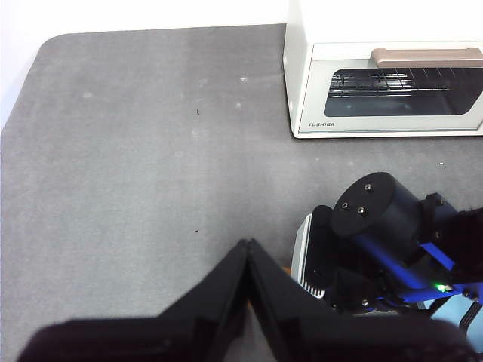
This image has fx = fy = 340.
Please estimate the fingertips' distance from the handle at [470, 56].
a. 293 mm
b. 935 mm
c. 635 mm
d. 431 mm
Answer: d
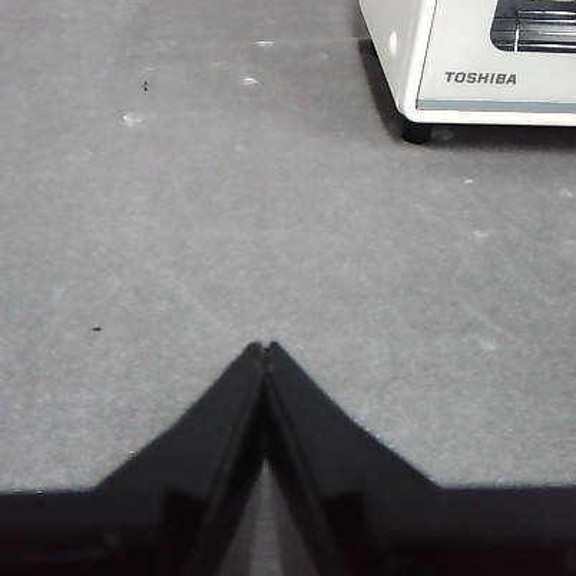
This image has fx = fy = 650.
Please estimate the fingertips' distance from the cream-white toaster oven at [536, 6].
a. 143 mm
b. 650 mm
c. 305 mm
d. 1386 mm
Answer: c
